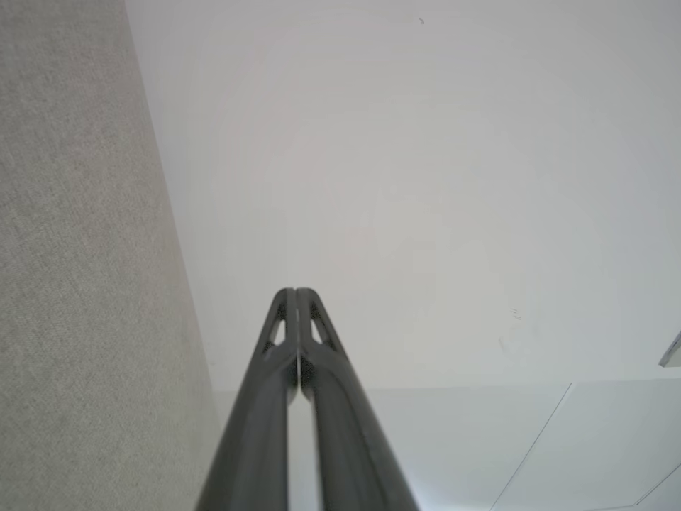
proximity winner the spot at pixel (472, 164) vs the spot at pixel (30, 270): spot at pixel (30, 270)
the spot at pixel (396, 355) depth (from camera) (centimeters): 82.2
camera range to the spot at pixel (42, 158) (centimeters): 17.3
greater camera distance (the spot at pixel (181, 39), the spot at pixel (420, 431)): spot at pixel (420, 431)
depth to the spot at pixel (461, 80) (centimeters): 50.7
range the spot at pixel (396, 355) to the spot at pixel (472, 164) (centimeters): 45.5
